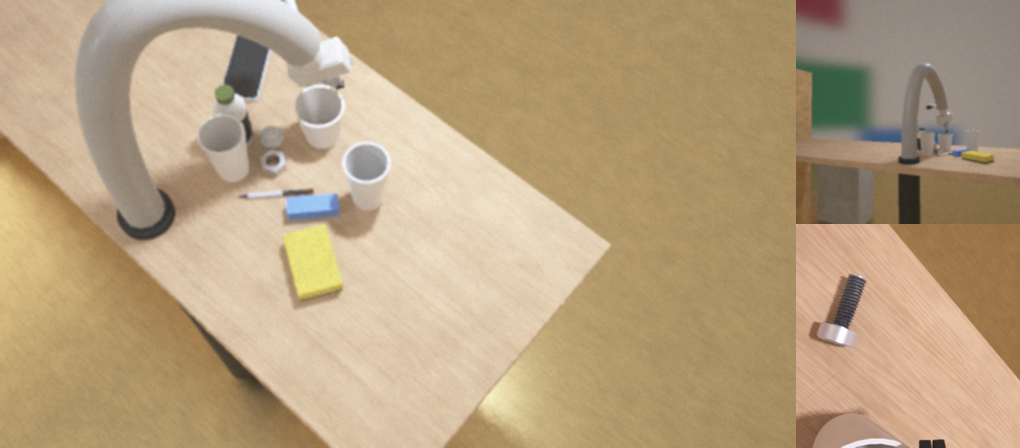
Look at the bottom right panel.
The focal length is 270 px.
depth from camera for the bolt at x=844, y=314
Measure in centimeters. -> 20.6 cm.
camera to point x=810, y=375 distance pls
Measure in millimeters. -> 219 mm.
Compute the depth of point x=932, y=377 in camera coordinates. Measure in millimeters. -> 256 mm.
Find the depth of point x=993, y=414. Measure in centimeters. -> 28.2 cm.
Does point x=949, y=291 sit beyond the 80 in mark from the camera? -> No.
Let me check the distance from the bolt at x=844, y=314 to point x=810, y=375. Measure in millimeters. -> 59 mm.
